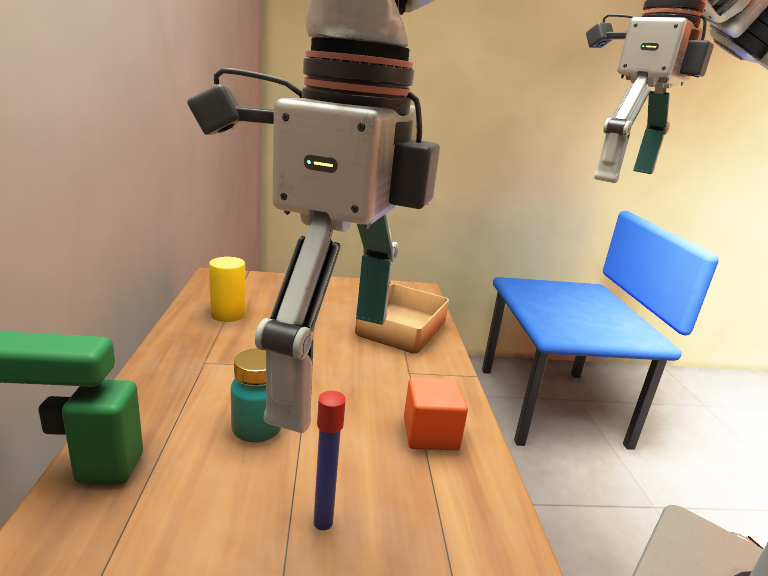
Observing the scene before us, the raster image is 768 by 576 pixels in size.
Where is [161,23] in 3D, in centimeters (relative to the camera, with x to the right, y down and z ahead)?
(-38.6, -45.9, 88.1)

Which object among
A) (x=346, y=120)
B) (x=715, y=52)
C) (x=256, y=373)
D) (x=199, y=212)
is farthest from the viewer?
(x=715, y=52)

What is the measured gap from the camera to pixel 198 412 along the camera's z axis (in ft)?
1.934

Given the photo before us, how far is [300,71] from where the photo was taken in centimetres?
196.8

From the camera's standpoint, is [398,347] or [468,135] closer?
[398,347]

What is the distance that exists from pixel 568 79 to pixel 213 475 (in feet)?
6.779

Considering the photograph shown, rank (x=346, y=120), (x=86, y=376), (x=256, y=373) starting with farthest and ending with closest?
1. (x=256, y=373)
2. (x=86, y=376)
3. (x=346, y=120)

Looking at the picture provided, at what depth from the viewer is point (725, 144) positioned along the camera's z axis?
7.202 feet

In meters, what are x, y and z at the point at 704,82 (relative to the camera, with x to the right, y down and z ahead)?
(1.318, -0.845, 2.088)

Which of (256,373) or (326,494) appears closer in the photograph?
(326,494)

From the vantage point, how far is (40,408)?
456mm

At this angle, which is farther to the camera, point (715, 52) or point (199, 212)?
point (715, 52)

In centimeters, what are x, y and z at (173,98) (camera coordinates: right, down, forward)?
(-40.2, -36.2, 96.9)

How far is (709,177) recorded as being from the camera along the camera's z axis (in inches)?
88.51

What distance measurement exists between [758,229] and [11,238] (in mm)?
2822

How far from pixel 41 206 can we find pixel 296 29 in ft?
5.296

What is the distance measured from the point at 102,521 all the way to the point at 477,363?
7.006ft

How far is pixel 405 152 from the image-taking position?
0.286 metres

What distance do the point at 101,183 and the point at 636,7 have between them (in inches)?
81.98

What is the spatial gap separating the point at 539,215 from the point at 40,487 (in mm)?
2121

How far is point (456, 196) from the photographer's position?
220.3 centimetres

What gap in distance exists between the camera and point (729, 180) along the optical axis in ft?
7.415

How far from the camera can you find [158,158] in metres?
0.910
